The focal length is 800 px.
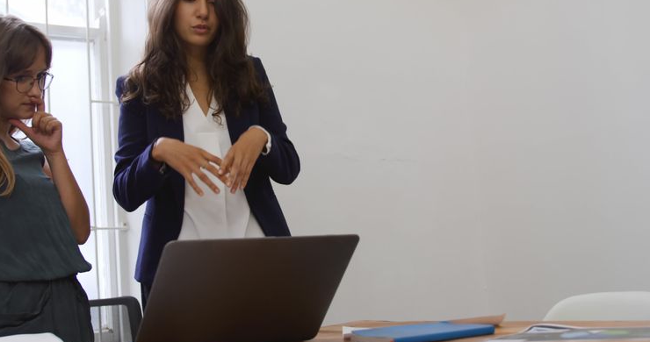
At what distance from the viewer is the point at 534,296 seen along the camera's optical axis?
11.4 feet

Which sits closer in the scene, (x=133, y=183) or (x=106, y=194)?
(x=133, y=183)

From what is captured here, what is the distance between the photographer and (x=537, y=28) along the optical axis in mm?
3492

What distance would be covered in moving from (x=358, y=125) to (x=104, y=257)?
1.18 metres

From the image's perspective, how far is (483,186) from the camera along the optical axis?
3.70 metres

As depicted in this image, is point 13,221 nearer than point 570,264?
Yes

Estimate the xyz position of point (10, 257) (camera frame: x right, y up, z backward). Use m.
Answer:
(-0.63, -0.17, -1.62)

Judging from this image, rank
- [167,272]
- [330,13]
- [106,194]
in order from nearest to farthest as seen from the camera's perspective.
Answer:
[167,272]
[106,194]
[330,13]

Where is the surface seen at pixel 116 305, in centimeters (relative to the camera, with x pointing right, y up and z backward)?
(-50, -32, -193)

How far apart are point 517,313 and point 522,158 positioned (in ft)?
2.24

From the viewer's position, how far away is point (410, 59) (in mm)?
3607

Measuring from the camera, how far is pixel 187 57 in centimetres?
209

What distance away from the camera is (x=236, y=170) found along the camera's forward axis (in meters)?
1.68

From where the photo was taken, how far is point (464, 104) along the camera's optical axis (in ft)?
12.3

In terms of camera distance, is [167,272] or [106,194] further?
[106,194]

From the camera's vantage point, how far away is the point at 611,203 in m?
3.19

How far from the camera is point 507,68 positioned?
11.8 feet

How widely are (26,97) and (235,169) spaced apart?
0.52 m

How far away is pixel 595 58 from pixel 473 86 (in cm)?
64

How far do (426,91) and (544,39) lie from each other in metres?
0.56

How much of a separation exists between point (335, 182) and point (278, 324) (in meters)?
2.04

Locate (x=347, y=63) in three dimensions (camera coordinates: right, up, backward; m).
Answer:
(0.09, 0.46, -3.39)

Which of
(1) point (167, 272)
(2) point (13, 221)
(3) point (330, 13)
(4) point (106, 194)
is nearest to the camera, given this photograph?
(1) point (167, 272)
